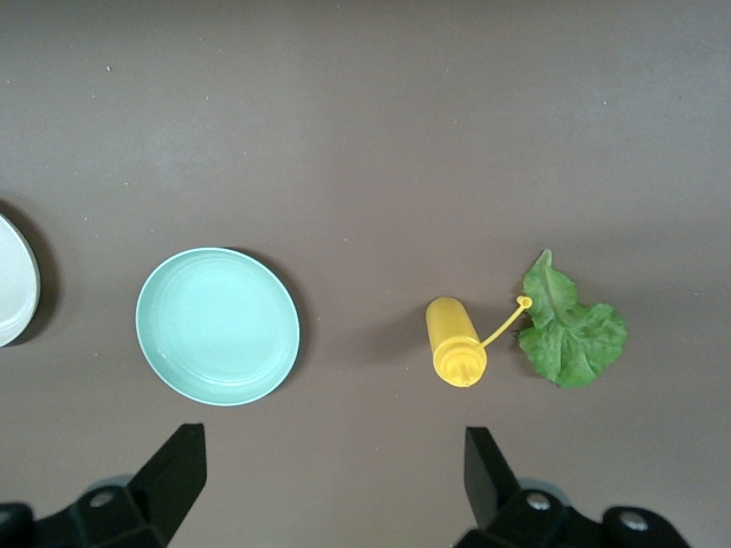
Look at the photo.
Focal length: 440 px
> Would choosing the leaf located at (575, 339) be an error if the request was for whichever of the leaf located at (575, 339) and the yellow squeeze bottle located at (458, 351) is further left in the image?
1) yes
2) no
1) yes
> If the image is turned a quarter turn clockwise, does the yellow squeeze bottle located at (458, 351) end up higher or lower than the leaf located at (575, 339)?
1) higher
2) lower
1) higher
